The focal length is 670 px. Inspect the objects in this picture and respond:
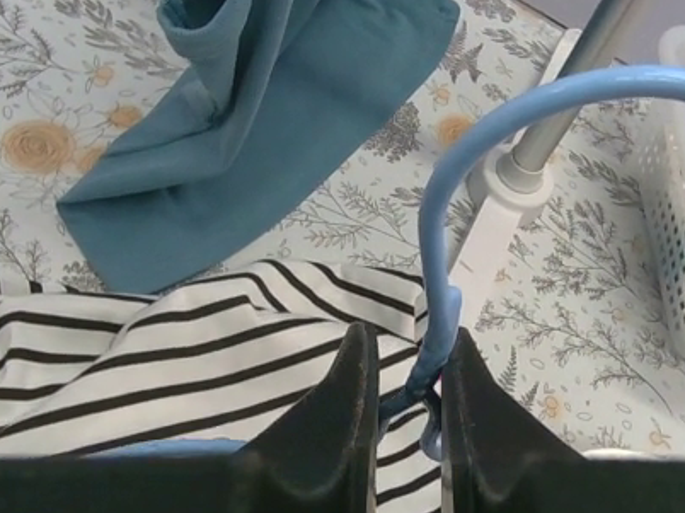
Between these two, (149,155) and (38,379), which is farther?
(149,155)

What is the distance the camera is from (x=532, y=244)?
1.569ft

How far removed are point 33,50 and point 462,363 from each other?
44.2cm

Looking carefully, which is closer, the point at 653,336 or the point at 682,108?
the point at 682,108

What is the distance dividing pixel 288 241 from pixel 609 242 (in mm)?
245

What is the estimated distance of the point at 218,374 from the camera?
1.116 ft

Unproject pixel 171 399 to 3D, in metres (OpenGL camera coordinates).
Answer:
(-0.080, -0.068, -0.329)

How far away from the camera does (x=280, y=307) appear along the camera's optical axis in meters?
0.370

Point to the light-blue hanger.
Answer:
(592, 96)

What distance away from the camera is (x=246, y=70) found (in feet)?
0.992

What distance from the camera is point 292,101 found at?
482 millimetres

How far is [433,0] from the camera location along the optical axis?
55.9 cm

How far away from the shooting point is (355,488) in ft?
0.249

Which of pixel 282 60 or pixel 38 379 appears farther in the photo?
pixel 282 60

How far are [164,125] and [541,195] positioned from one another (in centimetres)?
25.4

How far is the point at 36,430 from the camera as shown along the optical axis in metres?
0.316

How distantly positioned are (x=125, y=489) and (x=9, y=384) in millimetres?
330

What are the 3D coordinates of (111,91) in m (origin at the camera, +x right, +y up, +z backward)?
(-0.151, 0.109, -0.462)
